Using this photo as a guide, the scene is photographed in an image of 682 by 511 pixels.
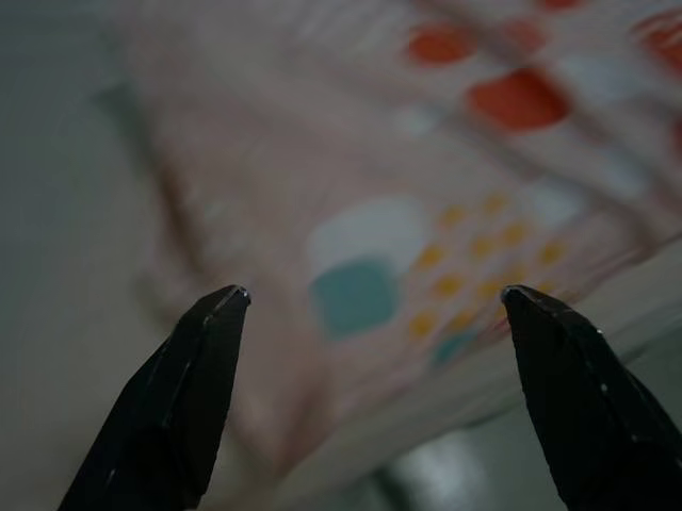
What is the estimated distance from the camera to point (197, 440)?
7.8 cm

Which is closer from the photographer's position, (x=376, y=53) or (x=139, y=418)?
(x=139, y=418)

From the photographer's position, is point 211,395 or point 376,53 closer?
point 211,395

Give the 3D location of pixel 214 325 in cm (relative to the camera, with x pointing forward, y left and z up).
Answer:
(8.9, 2.7, -1.5)

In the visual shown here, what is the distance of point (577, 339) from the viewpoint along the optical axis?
0.081 metres

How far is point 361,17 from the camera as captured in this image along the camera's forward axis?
327mm

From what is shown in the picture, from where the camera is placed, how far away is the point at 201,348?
8.1 centimetres

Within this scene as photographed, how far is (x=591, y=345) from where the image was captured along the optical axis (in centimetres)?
8.0

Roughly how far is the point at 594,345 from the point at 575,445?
0.018 m

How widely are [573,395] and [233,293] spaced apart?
7.5 centimetres

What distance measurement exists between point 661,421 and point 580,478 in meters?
0.018

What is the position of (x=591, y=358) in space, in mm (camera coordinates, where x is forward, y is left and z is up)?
(77, -44, -19)

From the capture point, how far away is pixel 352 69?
1.005 ft

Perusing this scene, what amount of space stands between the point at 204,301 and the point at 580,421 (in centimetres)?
8.1

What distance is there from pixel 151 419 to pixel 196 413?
0.012 meters

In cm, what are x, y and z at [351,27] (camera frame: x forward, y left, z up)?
(32.3, -0.4, 16.8)

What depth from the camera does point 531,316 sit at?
0.326 ft

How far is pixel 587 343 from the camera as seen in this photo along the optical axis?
0.080m

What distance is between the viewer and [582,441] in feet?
0.252
